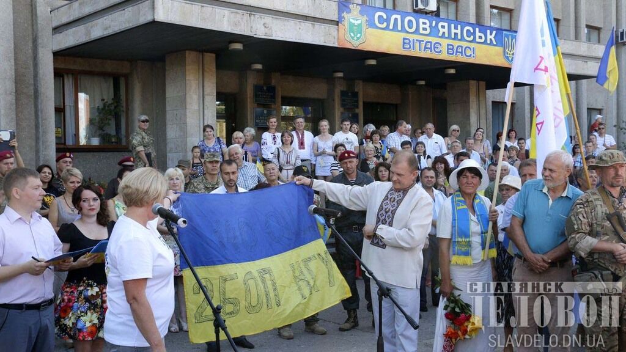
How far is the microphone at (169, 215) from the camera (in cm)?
369.9
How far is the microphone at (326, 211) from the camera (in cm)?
491.8
